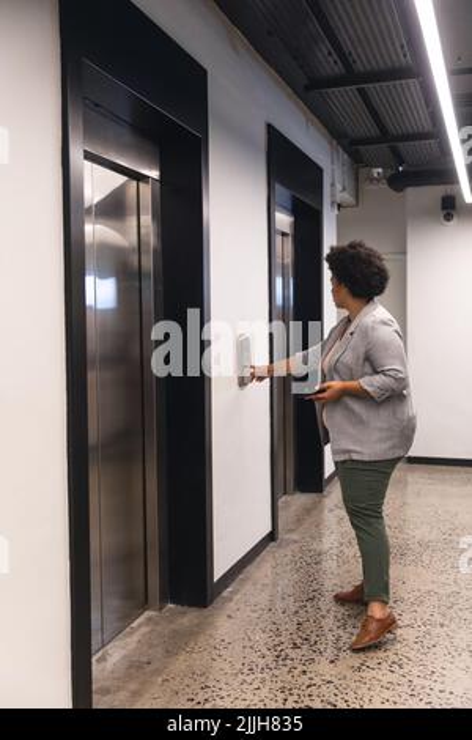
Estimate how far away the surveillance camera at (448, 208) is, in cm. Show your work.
Opposite edges: (448, 193), (448, 223)
Actual size ≈ 26.4 cm
Size in pixels = 223 − 193 = 30 px
Focal length ≈ 710 px
Depth = focal length × actual size / size in pixels = 710 × 26.4 / 30 = 624.8 cm
